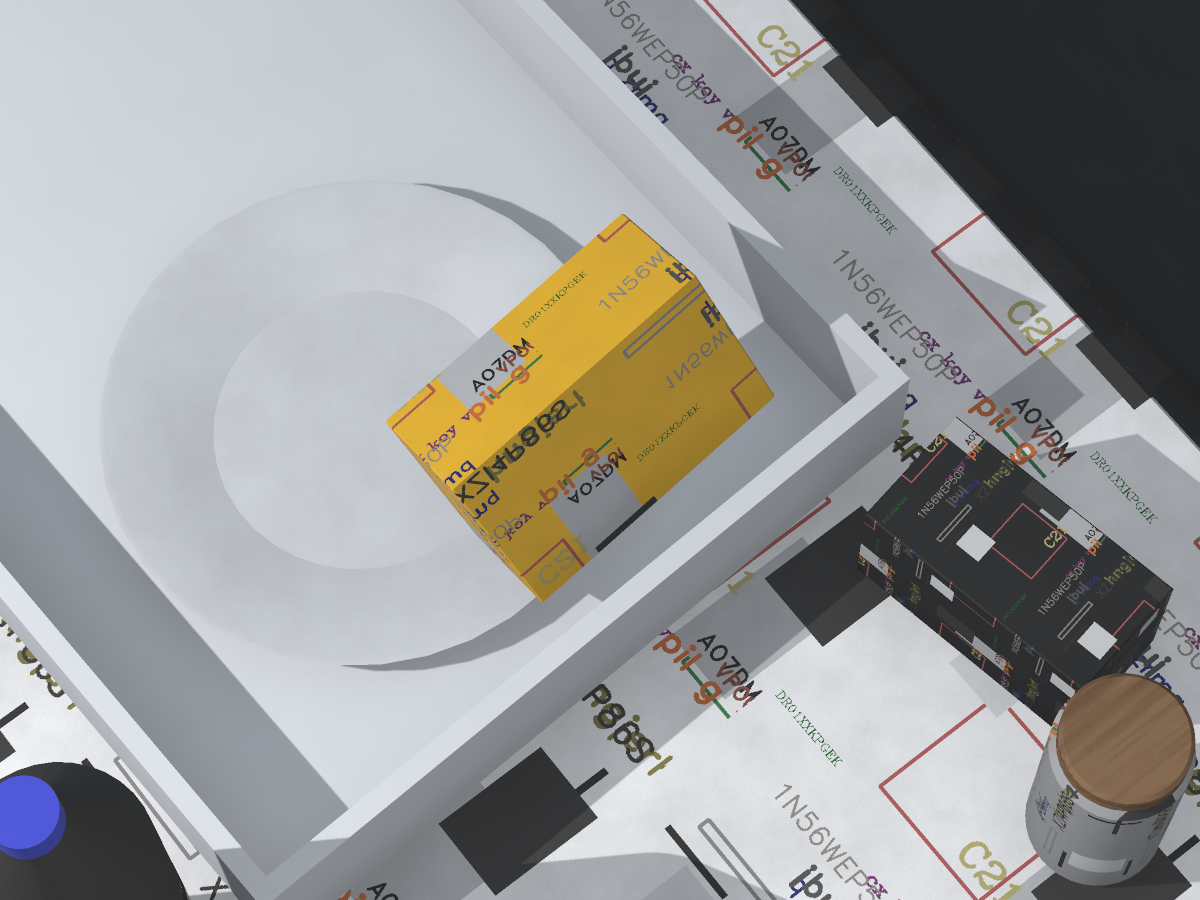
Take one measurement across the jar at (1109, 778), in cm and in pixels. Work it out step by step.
Physical size ≈ 6.4 cm
Endpoints: (1045, 748), (1175, 810)
Size in the image = √((1175 − 1045)² + (810 − 748)²) = 144 px
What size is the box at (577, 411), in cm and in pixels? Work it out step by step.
Physical size ≈ 15.4 cm
Endpoints: (461, 514), (708, 297)
Size in the image = √((708 − 461)² + (514 − 297)²) = 329 px
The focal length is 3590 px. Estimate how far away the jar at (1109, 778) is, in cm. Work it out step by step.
Depth = focal length × physical size ÷ size in the image = 3590 × 6.4 ÷ 144 = 159.6 cm
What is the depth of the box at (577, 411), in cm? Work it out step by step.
Depth = focal length × physical size ÷ size in the image = 3590 × 15.4 ÷ 329 = 168.0 cm
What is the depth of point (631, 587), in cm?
169.3
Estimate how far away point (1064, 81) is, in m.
2.567
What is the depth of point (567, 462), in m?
1.691
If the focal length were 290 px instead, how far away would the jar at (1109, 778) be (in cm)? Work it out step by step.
Depth = focal length × physical size ÷ size in the image = 290 × 6.4 ÷ 144 = 12.9 cm
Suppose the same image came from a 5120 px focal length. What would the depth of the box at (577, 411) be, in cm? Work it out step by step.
Depth = focal length × physical size ÷ size in the image = 5120 × 15.4 ÷ 329 = 239.7 cm
